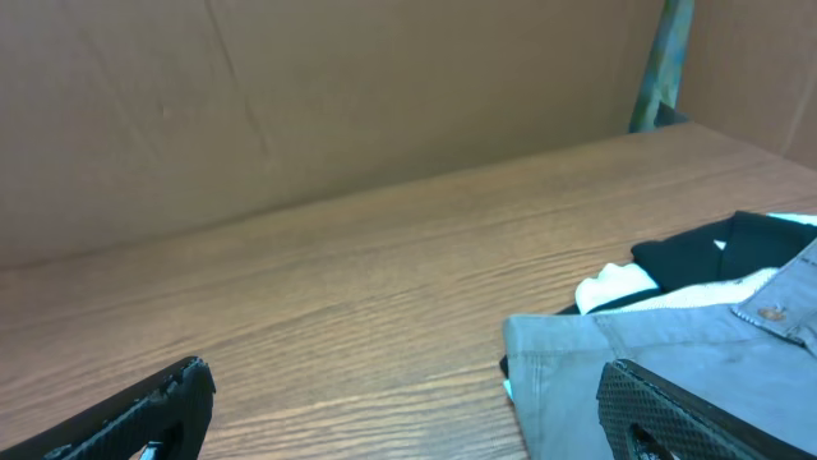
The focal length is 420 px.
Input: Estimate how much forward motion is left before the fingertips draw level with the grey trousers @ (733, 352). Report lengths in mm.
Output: 159 mm.
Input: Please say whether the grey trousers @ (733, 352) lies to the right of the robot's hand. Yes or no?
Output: Yes.
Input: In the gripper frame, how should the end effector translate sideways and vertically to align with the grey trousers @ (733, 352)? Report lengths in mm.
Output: 233 mm to the right, then 130 mm down.
